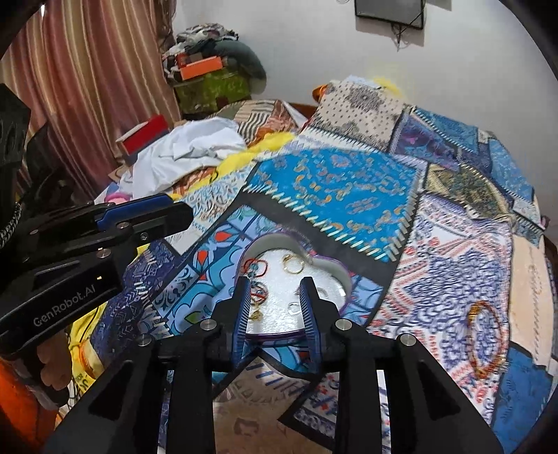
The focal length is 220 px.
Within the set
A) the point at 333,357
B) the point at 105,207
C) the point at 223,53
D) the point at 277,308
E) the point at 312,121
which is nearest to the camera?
the point at 333,357

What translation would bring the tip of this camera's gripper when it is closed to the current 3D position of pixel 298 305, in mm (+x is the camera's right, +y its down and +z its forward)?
(20, 23, 37)

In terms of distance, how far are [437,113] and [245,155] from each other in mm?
1307

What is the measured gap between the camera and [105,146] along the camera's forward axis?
1.140 metres

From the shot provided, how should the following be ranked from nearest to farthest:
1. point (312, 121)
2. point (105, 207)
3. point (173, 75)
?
point (105, 207)
point (312, 121)
point (173, 75)

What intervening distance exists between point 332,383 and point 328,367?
0.246 feet

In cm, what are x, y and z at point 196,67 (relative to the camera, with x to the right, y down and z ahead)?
(-49.2, -106.1, 103.7)

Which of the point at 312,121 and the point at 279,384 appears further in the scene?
the point at 312,121

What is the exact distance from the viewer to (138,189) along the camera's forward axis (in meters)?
0.597

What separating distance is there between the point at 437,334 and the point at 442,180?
0.322 metres

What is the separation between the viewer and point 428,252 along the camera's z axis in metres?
0.201

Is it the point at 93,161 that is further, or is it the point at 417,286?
the point at 93,161

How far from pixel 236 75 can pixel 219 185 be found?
4.783 feet

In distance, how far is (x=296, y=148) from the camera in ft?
1.615

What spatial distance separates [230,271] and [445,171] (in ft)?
1.408

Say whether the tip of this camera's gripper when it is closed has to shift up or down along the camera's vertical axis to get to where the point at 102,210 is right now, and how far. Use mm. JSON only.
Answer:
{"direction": "up", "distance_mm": 51}

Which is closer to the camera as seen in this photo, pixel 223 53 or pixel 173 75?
pixel 223 53

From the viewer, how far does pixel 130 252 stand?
0.281 ft

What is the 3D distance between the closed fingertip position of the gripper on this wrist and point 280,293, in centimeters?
4.9

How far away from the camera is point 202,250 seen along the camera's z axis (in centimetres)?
23.7

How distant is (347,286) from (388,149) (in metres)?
0.426

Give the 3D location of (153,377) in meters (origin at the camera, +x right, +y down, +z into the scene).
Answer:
(-0.039, 0.048, 0.051)

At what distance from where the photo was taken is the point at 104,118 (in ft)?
3.449

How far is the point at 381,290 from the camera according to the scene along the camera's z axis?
187 millimetres

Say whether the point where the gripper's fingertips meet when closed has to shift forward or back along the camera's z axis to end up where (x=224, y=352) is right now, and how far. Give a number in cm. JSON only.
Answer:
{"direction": "back", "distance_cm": 6.4}

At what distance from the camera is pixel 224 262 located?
0.739ft

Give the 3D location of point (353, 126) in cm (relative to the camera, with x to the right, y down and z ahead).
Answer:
(20.4, -26.2, 46.8)
